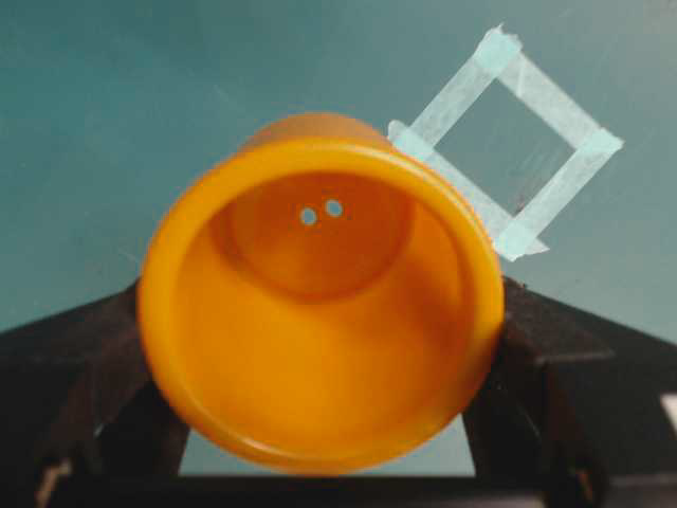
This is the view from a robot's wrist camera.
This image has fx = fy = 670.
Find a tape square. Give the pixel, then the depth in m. (x=518, y=148), 0.249 m
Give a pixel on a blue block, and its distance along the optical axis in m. not in view
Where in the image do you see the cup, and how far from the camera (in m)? (x=323, y=319), 0.156 m
